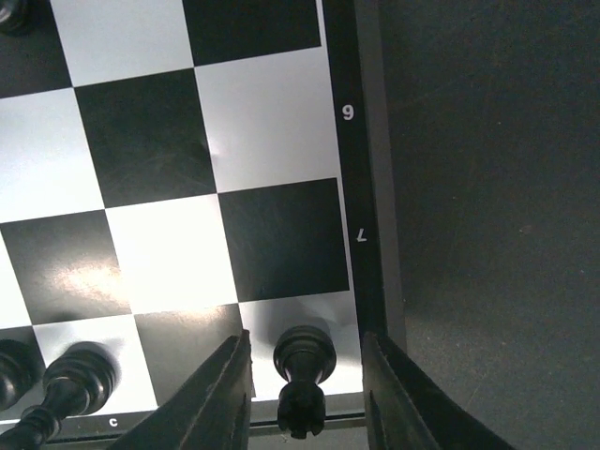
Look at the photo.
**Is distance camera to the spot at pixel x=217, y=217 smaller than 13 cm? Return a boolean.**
True

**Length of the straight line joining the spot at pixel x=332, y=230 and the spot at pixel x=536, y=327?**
7.9 cm.

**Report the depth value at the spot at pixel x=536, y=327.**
11.9 cm.

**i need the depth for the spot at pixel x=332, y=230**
9.8 cm.

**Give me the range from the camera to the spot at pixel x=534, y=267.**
11.4 cm.

